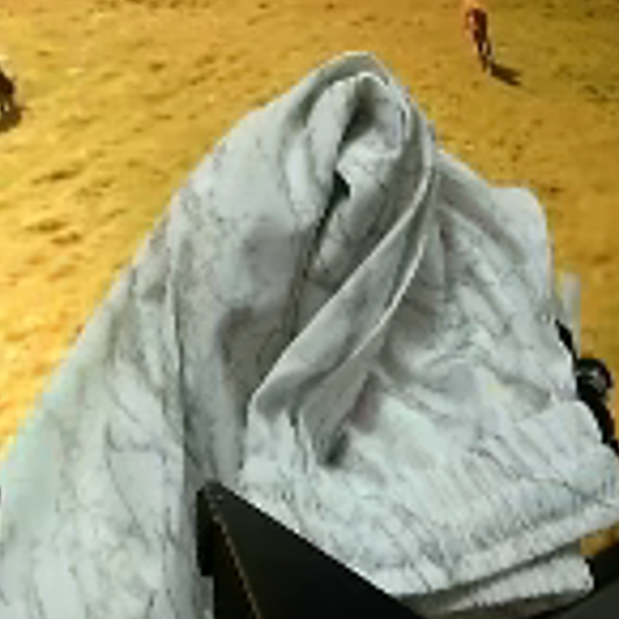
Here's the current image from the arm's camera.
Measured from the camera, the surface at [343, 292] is 0.41 m away.
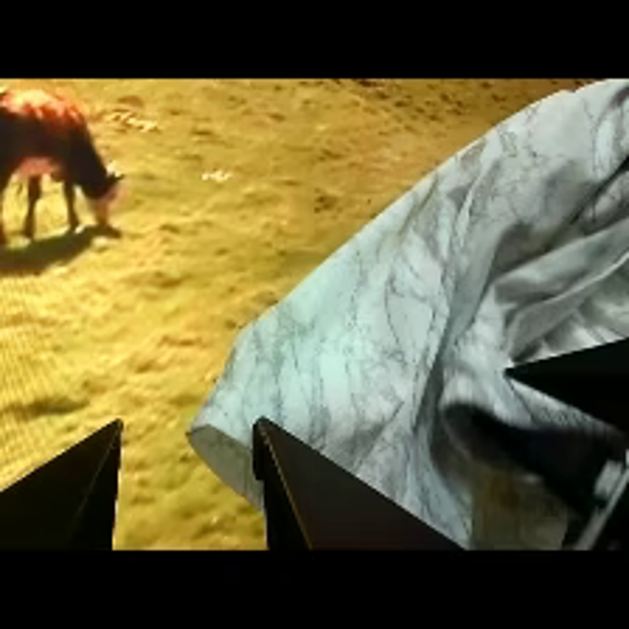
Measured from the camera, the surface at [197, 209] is 0.33 m away.
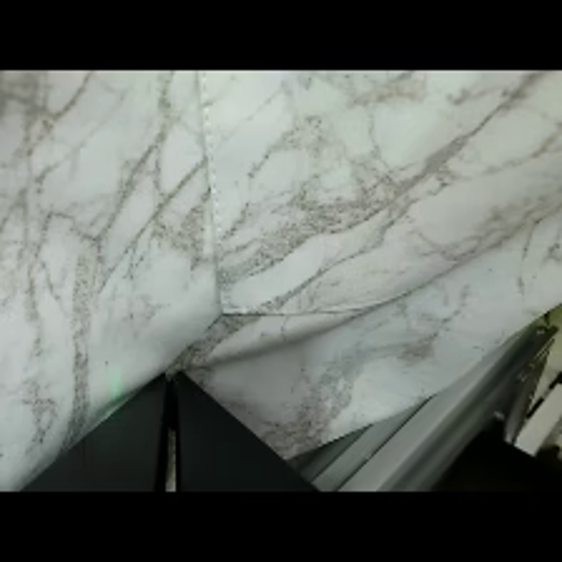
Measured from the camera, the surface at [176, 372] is 0.16 m away.
